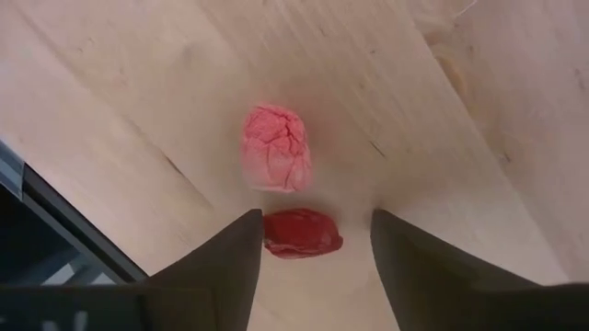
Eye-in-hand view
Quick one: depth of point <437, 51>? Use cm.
Approx. 7.8 cm
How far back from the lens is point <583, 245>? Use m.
Approx. 0.092 m
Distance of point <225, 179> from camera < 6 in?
Yes
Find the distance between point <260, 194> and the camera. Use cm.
Approx. 10.7 cm
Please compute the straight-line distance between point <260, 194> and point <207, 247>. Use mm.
Approx. 37 mm
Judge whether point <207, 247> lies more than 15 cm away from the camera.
No
